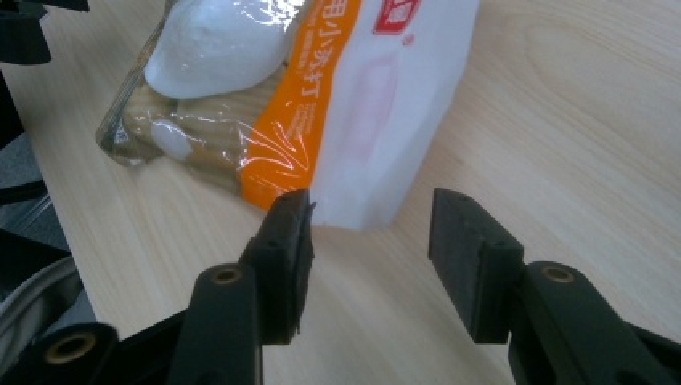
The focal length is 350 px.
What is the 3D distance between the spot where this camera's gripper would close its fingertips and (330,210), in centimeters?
3.1

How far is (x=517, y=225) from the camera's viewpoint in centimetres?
13.7

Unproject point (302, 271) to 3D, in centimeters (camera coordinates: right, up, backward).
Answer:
(-0.9, -1.9, -8.3)

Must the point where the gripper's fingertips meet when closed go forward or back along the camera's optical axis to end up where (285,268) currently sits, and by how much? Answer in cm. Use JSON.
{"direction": "back", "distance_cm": 4.0}

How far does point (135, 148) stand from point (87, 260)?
0.242 feet

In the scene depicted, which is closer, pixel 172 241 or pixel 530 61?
pixel 530 61

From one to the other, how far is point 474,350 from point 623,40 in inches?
5.61

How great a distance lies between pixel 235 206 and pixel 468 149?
0.385ft

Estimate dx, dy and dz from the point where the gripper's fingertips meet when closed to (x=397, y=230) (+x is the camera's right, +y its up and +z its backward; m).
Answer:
(0.016, -0.010, -0.039)

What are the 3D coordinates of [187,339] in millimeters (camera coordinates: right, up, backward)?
(-24, -23, -54)

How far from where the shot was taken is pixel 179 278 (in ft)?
0.588

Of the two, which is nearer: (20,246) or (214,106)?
(214,106)

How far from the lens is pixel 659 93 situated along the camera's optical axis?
13.6cm

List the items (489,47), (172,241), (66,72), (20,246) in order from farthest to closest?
(20,246), (66,72), (172,241), (489,47)

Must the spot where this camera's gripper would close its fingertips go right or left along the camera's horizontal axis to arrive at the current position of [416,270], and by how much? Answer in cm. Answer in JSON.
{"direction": "right", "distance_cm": 2.3}

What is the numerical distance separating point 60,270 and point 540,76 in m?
0.384

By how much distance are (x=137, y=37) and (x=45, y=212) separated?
108.2 centimetres

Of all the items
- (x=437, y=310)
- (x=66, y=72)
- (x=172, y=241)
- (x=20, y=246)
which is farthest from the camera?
(x=20, y=246)

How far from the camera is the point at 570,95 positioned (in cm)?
14.6

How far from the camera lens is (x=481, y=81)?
0.161 m

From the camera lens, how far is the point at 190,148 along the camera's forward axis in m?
0.174

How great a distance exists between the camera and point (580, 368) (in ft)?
0.159

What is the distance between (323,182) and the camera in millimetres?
142

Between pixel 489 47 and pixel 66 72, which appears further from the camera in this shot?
pixel 66 72

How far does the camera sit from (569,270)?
6.8 centimetres

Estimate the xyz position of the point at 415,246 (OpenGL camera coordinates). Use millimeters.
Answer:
(32, -23, -147)

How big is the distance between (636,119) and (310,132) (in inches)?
5.12
